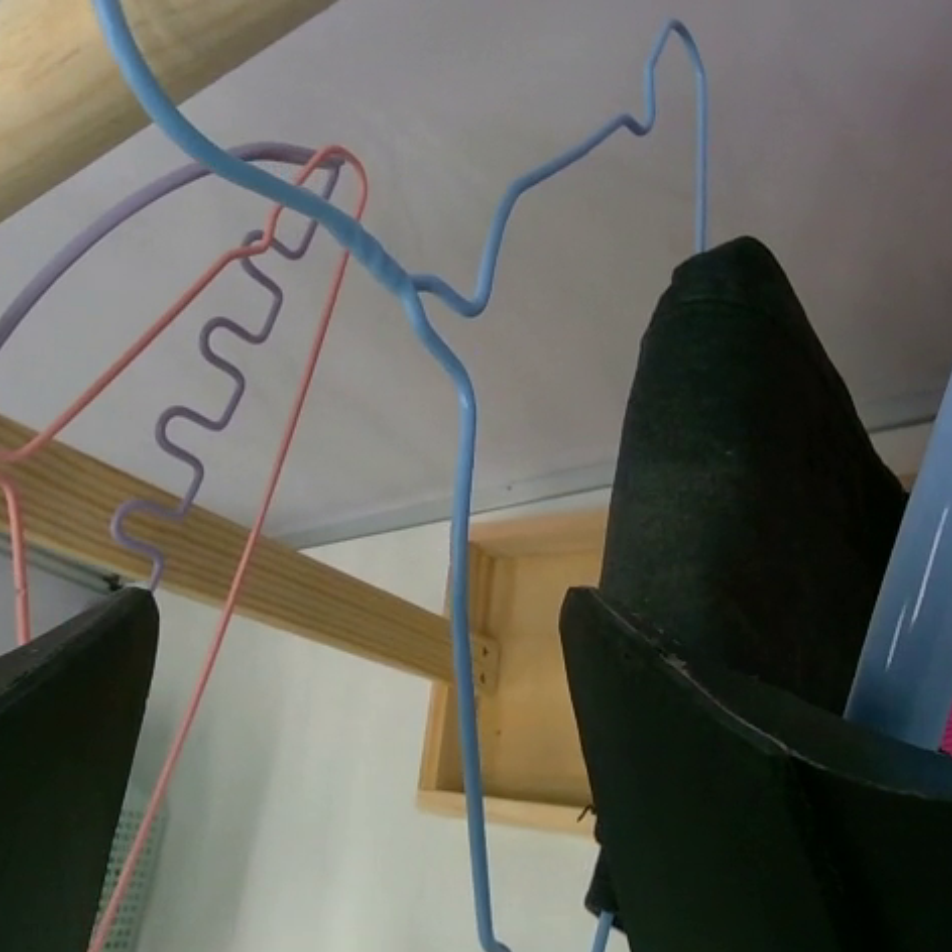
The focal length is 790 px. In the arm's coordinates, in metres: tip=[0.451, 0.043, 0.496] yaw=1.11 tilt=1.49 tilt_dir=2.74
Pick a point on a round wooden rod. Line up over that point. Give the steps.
Round wooden rod: at (25, 99)
Spot straight below the gripper: (822, 890)
Offset right in the picture: about -0.009 m
Offset up in the picture: about 0.060 m
Picture right, in the arm's axes = (cos(yaw), sin(yaw)) = (cos(1.11), sin(1.11)) = (0.445, 0.896)
Picture up, in the arm's axes = (-sin(yaw), cos(yaw)) = (-0.896, 0.445)
Move = offset right * picture right + offset up * picture up = -0.009 * (0.445, 0.896) + 0.060 * (-0.896, 0.445) = (-0.058, 0.019) m
New position = tip + move = (0.451, 0.043) + (-0.058, 0.019) = (0.393, 0.062) m
Length of the move = sqrt((-0.058)^2 + 0.019^2) = 0.061 m
Lined up to begin with (within 0.02 m)? 0.061 >= 0.02, so no
